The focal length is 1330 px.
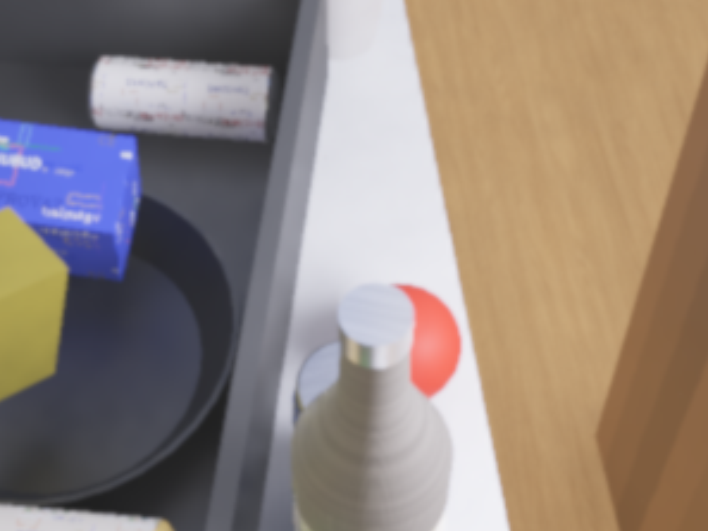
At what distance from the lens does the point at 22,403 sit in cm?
84.3

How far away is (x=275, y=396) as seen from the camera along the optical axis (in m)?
0.831

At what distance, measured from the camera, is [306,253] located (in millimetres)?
920

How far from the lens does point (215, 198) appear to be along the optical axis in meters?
0.943

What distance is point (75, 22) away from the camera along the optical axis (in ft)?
3.202

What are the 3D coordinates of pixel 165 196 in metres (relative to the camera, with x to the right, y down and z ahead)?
(-0.135, -0.049, 0.944)

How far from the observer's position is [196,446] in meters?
0.832

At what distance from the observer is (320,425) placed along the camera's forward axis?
598 millimetres

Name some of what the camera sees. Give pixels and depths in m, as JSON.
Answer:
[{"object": "bottle", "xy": [373, 479], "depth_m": 0.593}]

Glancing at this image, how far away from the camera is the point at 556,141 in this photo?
2214mm
